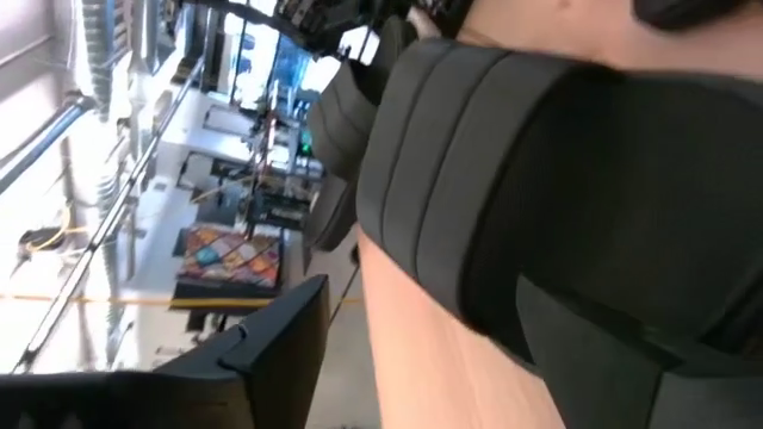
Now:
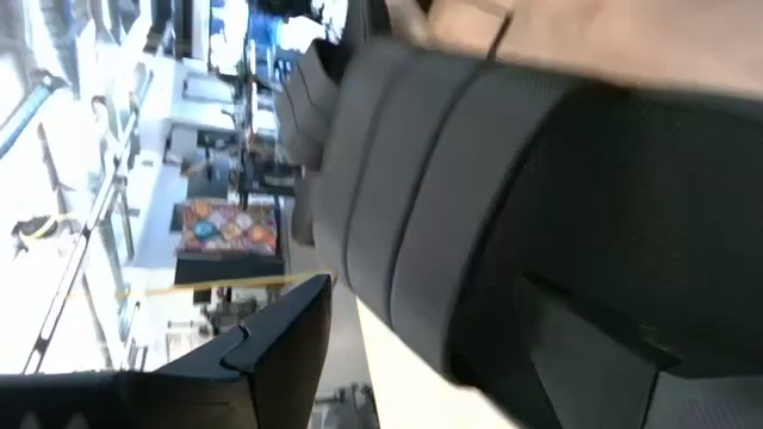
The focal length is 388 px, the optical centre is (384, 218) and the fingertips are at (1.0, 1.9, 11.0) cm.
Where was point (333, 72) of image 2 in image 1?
[363, 88]
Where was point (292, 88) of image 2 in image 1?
[325, 102]
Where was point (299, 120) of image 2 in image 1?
[330, 130]
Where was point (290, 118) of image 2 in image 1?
[320, 130]
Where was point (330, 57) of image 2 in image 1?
[362, 76]
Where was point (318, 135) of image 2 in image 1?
[345, 141]
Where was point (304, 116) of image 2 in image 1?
[335, 126]
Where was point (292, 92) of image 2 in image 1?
[325, 105]
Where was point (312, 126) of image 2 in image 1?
[341, 133]
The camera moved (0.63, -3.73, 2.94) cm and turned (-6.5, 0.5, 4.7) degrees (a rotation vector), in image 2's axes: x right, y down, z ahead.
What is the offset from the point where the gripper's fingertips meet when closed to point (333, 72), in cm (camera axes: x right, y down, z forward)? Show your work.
In image 1: (363, 88)
Lens distortion: small
With the camera's turn undone = (363, 88) rotated by (6.5, -0.5, -4.7) degrees = (346, 39)
Parallax in y = 39 - 72 = -33 px
Pixels from centre = 39 - 218 = -179 px
Depth = (focal length × move down - pixels from centre × move ahead) / parallax = (388 × (-3.73) - (-179) × 2.94) / (-33) = (-1447.24 - (-526.26)) / (-33) = -920.98 / (-33) = 27.9 cm
Right of the camera ≈ -3.8 cm
Down from the camera ≈ -10.7 cm
From the fingertips = (right, down, depth) - fingertips = (-3.8, -10.7, 27.9) - (1.0, 1.9, 11.0) = (-4.8, -12.6, 16.9) cm
Between the fingers? no
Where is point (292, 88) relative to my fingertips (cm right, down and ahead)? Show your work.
In image 1: (325, 102)
Lens distortion: small
With the camera's turn undone = (325, 102) rotated by (6.5, -0.5, -4.7) degrees = (307, 58)
Parallax in y = 58 - 88 = -30 px
Pixels from centre = 58 - 218 = -160 px
Depth = (focal length × move down - pixels from centre × move ahead) / parallax = (388 × (-3.73) - (-160) × 2.94) / (-30) = (-1447.24 - (-470.4)) / (-30) = -976.84 / (-30) = 32.6 cm
Right of the camera = (x - centre x) × depth / focal length = (292 - 384) × 32.6 / 388 = -7.7 cm
Down from the camera = (y - centre y) × depth / focal length = (88 - 218) × 32.6 / 388 = -10.9 cm
From the fingertips = (right, down, depth) - fingertips = (-7.7, -10.9, 32.6) - (1.0, 1.9, 11.0) = (-8.7, -12.8, 21.6) cm
Between the fingers? no
